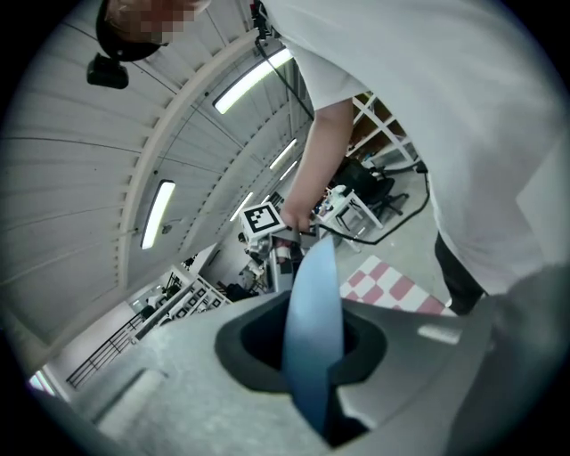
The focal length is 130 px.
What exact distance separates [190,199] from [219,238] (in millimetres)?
2671

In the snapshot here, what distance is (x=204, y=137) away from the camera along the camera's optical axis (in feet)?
5.559

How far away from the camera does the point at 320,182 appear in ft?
0.924

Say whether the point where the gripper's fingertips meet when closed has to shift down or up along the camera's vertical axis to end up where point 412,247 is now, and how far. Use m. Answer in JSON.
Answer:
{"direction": "down", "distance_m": 0.192}

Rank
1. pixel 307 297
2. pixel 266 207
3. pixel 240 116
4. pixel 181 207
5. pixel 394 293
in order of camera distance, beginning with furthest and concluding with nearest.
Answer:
pixel 181 207 → pixel 240 116 → pixel 394 293 → pixel 266 207 → pixel 307 297

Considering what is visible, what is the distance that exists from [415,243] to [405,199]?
95.6cm

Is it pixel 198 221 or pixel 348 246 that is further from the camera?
pixel 198 221

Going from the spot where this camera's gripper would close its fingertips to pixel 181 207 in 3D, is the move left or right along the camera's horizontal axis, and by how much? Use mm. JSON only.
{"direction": "left", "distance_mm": 2346}

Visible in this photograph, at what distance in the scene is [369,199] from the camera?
2.012 m

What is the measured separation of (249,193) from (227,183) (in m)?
1.427

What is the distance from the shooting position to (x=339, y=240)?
2.951 meters

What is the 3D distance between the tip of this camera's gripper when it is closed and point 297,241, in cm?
14.5

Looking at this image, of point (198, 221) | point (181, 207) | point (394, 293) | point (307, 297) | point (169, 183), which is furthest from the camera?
point (198, 221)

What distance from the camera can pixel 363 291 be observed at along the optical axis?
1.769ft

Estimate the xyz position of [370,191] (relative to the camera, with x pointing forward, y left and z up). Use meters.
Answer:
(2.124, -1.389, 0.628)

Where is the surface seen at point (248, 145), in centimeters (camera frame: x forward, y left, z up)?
(281.0, 101.0, 191.6)

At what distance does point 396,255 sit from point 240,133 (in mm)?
3420

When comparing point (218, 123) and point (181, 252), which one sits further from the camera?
point (181, 252)

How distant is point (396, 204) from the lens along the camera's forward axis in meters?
1.993

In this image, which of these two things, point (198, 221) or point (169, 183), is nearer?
point (169, 183)

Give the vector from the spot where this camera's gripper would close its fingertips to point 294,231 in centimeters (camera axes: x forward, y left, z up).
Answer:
(14.4, 0.3, 4.5)

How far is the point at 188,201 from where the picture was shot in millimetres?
2471

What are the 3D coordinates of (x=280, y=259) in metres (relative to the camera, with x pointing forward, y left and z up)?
(0.228, 0.020, -0.057)

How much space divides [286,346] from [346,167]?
8.749 feet

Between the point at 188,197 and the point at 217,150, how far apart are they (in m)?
1.140

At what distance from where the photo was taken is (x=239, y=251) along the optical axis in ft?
16.862

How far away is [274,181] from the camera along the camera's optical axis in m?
5.299
